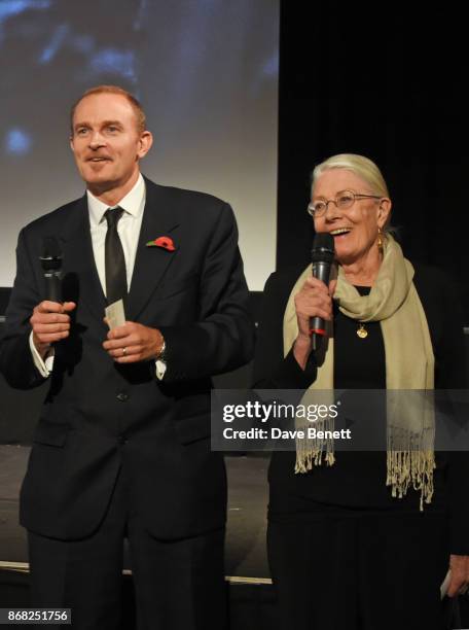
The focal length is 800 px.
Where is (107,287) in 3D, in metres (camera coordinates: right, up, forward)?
(-0.26, 0.06, 1.66)

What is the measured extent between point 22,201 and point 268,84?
1.63m

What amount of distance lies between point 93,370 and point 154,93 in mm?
3243

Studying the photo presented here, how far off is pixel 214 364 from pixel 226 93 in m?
3.26

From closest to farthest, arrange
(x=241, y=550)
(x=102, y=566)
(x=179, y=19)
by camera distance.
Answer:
1. (x=102, y=566)
2. (x=241, y=550)
3. (x=179, y=19)

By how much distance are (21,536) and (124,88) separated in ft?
8.83

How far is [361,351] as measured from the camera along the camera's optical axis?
5.71 ft

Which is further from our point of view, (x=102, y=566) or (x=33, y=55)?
(x=33, y=55)

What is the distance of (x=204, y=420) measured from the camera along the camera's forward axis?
67.8 inches

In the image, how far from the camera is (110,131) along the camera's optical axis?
169 cm

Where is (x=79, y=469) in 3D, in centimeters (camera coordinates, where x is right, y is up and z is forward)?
(-32, -32, 167)

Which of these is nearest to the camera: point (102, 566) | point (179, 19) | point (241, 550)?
point (102, 566)

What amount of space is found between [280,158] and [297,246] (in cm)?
53

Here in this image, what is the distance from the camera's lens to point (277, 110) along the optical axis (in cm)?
466

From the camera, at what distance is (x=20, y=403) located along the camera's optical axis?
5.05 meters

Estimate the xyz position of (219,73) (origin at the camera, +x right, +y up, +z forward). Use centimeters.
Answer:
(-9, 138, 457)

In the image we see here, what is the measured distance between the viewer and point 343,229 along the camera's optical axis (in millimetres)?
1759

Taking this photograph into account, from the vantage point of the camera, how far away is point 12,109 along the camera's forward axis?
15.6ft

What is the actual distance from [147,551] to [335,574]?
0.39 m

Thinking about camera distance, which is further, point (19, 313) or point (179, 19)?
point (179, 19)

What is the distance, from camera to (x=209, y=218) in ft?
5.79

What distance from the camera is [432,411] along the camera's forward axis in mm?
1773

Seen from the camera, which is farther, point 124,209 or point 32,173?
point 32,173
